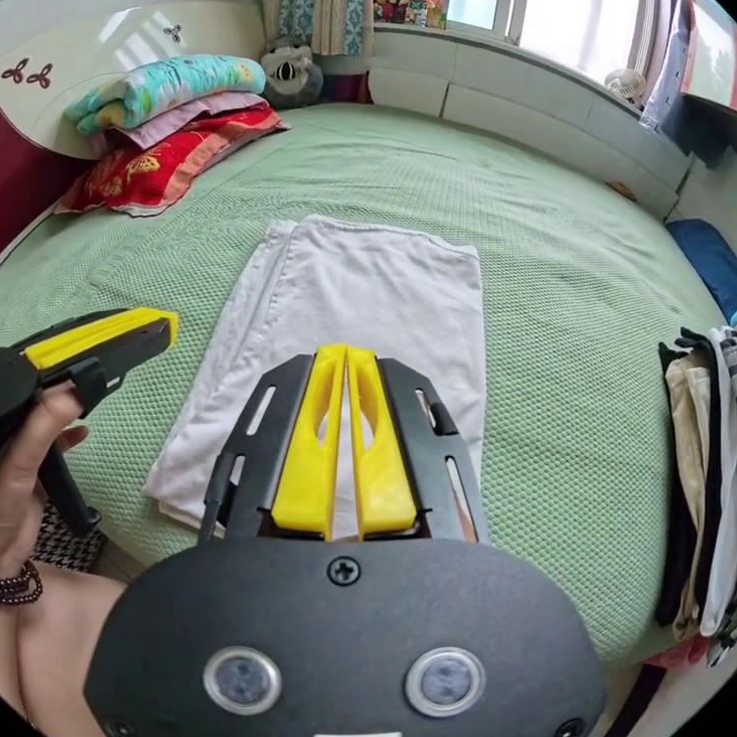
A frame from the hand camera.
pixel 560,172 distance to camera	78.5 cm
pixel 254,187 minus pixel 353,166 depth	-6.8 cm
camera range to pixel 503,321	30.7 cm
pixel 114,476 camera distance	19.2 cm
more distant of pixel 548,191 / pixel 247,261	pixel 548,191
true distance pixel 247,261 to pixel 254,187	25.3 cm
